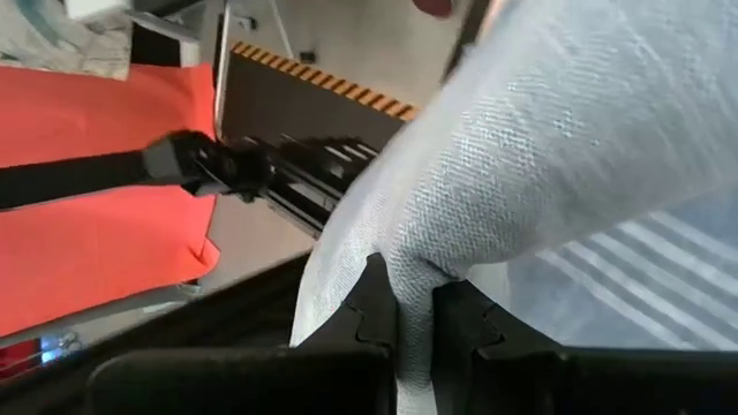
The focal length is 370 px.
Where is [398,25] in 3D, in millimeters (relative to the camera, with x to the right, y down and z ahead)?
(93, -618, 1255)

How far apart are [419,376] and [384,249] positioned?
3.1cm

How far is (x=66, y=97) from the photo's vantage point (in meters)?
1.421

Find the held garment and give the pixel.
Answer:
(657, 277)

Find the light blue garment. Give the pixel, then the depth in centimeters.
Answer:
(406, 268), 8.8 centimeters

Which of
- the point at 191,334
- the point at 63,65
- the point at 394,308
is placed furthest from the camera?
the point at 63,65

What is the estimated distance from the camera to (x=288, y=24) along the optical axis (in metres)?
1.500

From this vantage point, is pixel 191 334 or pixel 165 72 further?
pixel 165 72

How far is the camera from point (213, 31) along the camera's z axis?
1.741 m

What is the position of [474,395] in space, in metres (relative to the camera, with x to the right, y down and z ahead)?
(0.018, 0.033, 0.066)

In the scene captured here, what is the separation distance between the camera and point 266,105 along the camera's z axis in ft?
5.377

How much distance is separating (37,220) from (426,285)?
183.3 centimetres

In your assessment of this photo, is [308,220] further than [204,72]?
No

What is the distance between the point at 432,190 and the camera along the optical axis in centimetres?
9.4

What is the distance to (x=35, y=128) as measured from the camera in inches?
53.11

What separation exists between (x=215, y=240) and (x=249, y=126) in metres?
0.693

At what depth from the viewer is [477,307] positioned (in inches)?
2.86

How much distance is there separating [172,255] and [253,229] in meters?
0.464

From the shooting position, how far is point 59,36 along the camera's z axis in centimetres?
133.9
